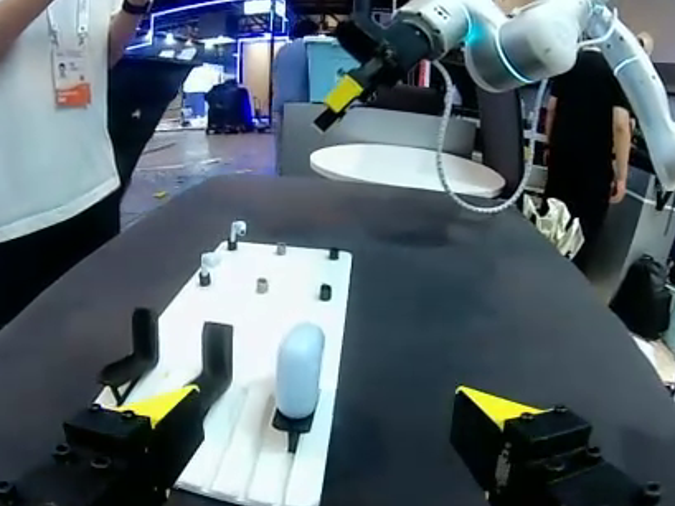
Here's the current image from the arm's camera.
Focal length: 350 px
[request] The case at pixel (297, 365) — depth? Roughly is fine.
[reply] 7 inches.
[request] The case at pixel (297, 365) width? Roughly is fine.
[reply] 1 inch.
